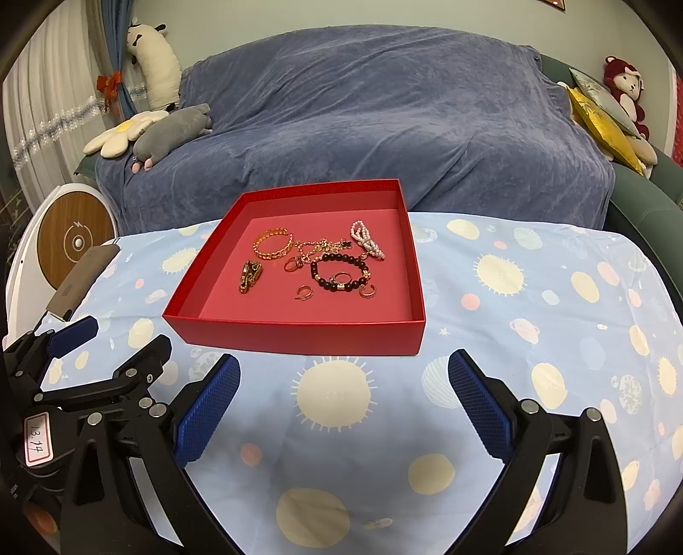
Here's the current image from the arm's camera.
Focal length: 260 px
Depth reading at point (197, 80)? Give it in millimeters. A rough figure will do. 1035 mm.
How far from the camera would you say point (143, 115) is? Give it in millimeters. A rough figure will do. 903 mm.
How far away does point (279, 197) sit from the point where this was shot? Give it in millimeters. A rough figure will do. 378 mm.
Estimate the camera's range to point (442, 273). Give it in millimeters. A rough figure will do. 281 mm.
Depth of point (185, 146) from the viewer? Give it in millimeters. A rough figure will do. 925 mm.
